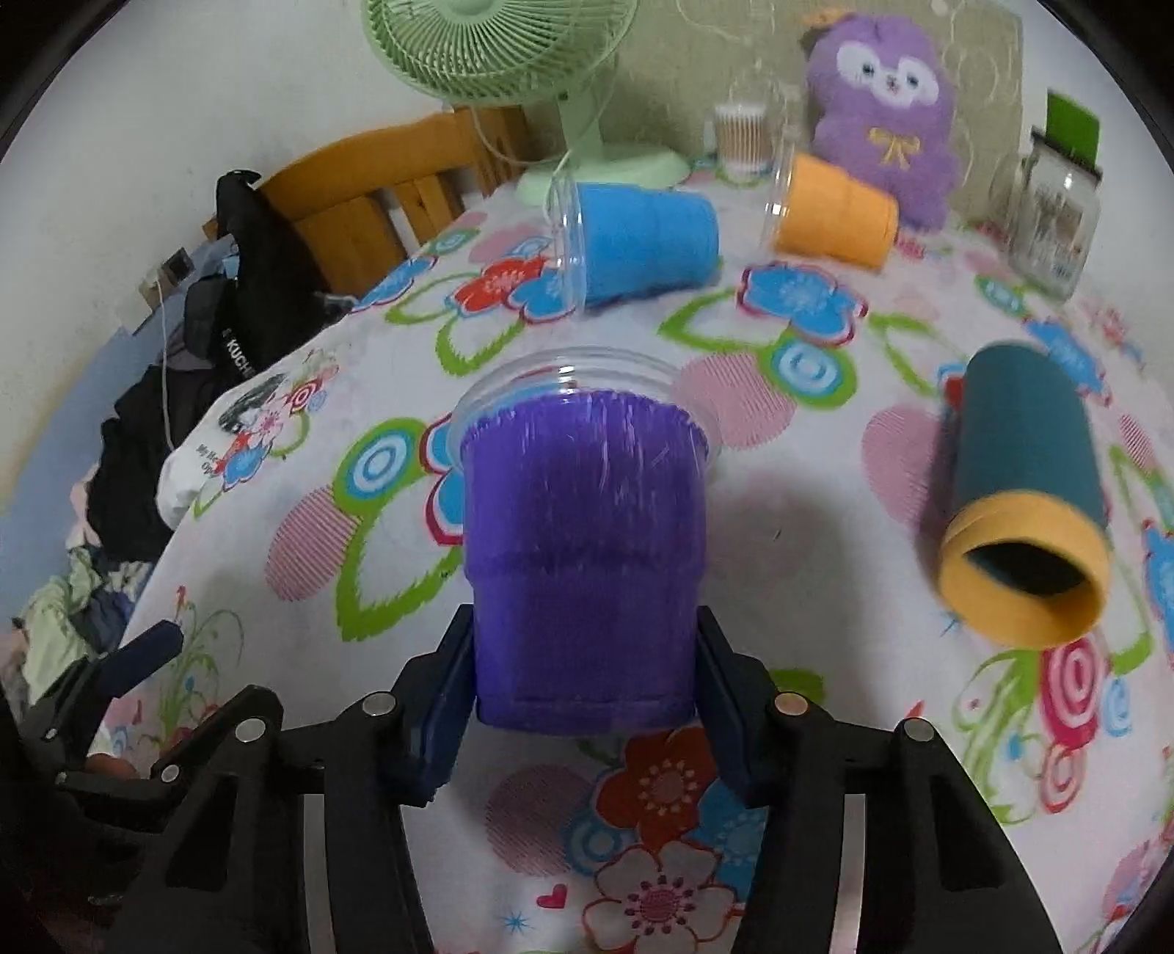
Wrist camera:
Along the camera's viewing axis, the green fan near (x=595, y=140) is 0.33 m out.
From the lens, the purple cup near (x=584, y=558) is about 0.09 m away.
The purple cup near (x=584, y=558) is approximately 0.05 m in width.
The distance from the camera to the blue cup near (x=639, y=239) is 0.19 m.
Between the floral cloth near (x=800, y=529) and the orange cup near (x=837, y=213), the one more in the foreground is the floral cloth.
